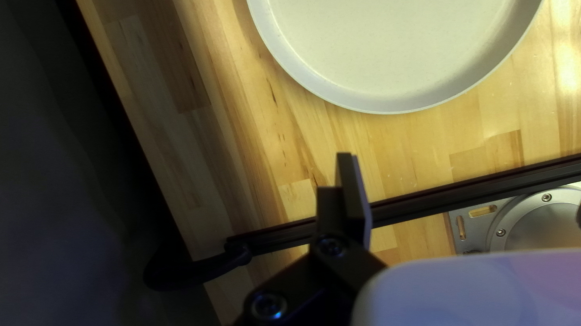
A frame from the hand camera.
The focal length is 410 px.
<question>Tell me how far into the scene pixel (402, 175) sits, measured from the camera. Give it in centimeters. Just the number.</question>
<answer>41.2</answer>
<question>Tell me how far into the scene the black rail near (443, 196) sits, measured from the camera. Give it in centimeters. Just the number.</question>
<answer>41.2</answer>
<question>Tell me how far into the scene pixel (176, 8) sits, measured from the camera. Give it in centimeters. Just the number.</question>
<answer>37.0</answer>
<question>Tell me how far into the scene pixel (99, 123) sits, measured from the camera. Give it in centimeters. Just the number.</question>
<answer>50.5</answer>
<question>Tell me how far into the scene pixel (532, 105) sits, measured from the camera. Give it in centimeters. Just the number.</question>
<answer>38.0</answer>
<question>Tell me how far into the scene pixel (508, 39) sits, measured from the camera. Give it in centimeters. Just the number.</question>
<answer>34.9</answer>
